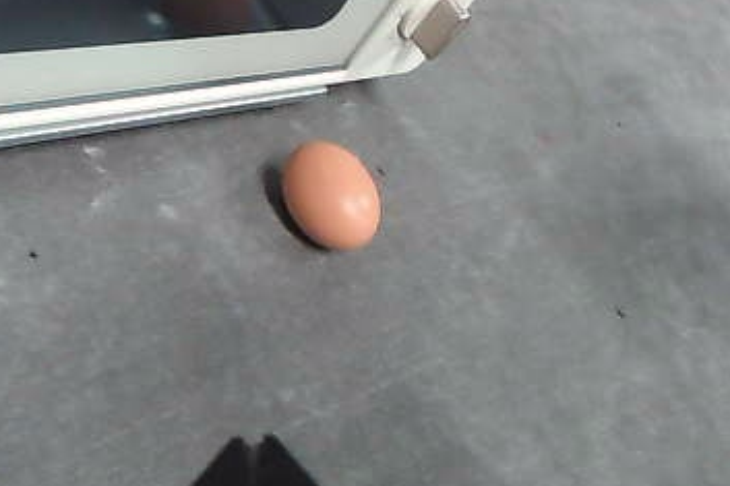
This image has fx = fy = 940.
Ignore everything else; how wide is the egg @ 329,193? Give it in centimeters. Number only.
5.7
